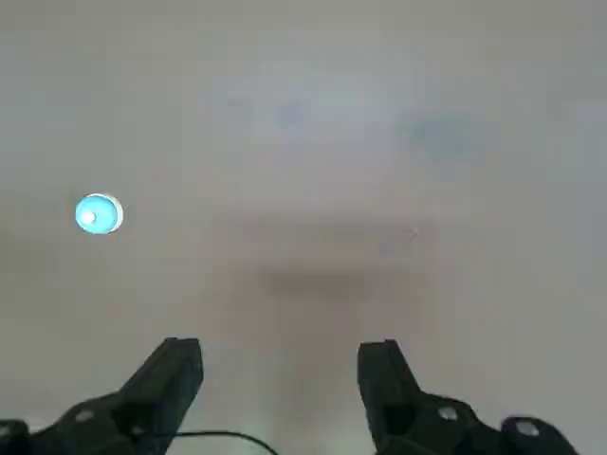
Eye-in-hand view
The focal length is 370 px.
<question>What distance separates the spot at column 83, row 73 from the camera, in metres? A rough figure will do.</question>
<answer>Approximately 0.53m.</answer>
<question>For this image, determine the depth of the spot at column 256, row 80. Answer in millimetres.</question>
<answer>The camera is 528mm from the spot at column 256, row 80.</answer>
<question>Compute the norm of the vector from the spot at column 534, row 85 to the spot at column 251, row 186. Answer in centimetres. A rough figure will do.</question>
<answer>Looks like 44cm.</answer>
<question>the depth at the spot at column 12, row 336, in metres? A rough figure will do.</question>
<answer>0.62m or so.</answer>
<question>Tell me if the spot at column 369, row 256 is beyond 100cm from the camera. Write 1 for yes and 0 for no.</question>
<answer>0</answer>
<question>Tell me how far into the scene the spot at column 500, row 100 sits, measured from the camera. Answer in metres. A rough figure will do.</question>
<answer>0.53m, roughly.</answer>
